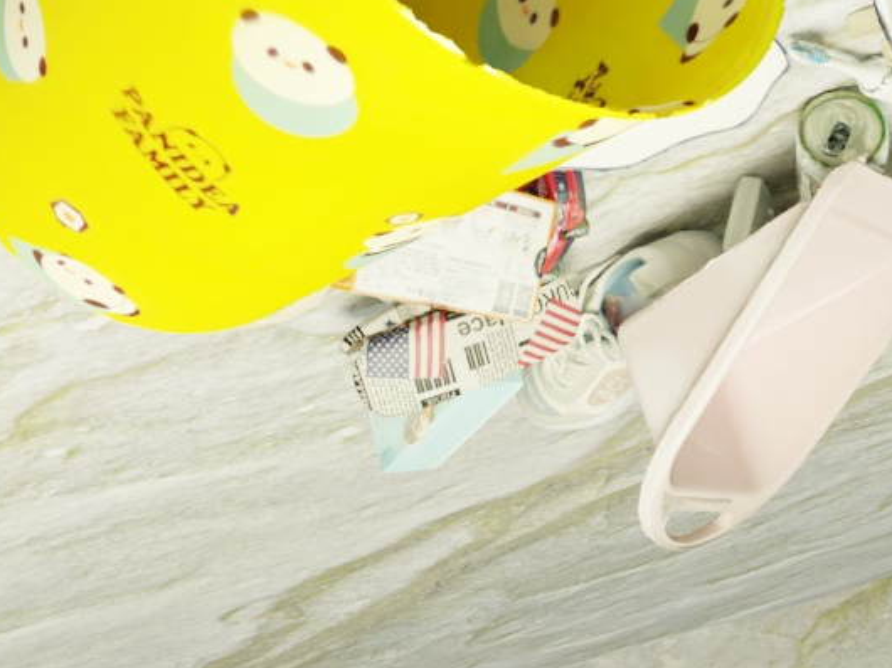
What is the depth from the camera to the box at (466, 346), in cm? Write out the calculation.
Edge pixels: (354, 383), (580, 307)
Physical size parallel to the image plane ≈ 16.2 cm
Size in the image = √((580 - 354)² + (383 - 307)²) = 238 px
Focal length ≈ 1540 px
Depth = focal length · physical size / size in the image = 1540 · 16.2 / 238 = 104.8 cm
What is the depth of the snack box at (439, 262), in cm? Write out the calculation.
Edge pixels: (349, 279), (541, 279)
Physical size parallel to the image plane ≈ 10.7 cm
Size in the image = 541 - 349 = 192 px
Depth = focal length · physical size / size in the image = 1540 · 10.7 / 192 = 85.8 cm
